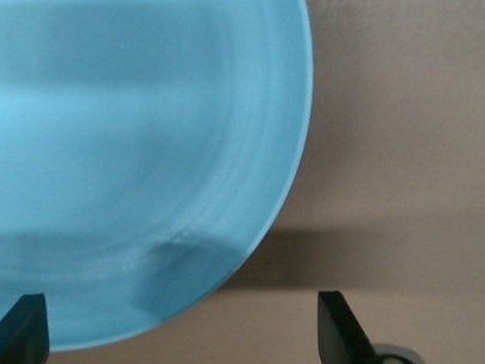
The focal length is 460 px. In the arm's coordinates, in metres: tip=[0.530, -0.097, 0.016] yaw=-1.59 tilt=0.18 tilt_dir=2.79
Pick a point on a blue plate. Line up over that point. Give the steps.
Blue plate: at (57, 81)
Spot straight below the gripper: (184, 294)
Gap right in the image ≈ -0.044 m
Gap up in the image ≈ 0.075 m
Image right, in the arm's axes = (cos(yaw), sin(yaw)) = (cos(-1.59), sin(-1.59)) = (-0.019, -1.000)
Image up, in the arm's axes = (-sin(yaw), cos(yaw)) = (1.000, -0.019)
Move = gap right * image right + gap up * image up = -0.044 * (-0.019, -1.000) + 0.075 * (1.000, -0.019) = (0.076, 0.043) m
Goal = tip + move = (0.530, -0.097) + (0.076, 0.043) = (0.606, -0.054) m
Distance to move = sqrt(0.076^2 + 0.043^2) = 0.087 m
Already lined up (within 0.02 m)? 0.087 >= 0.02, so no
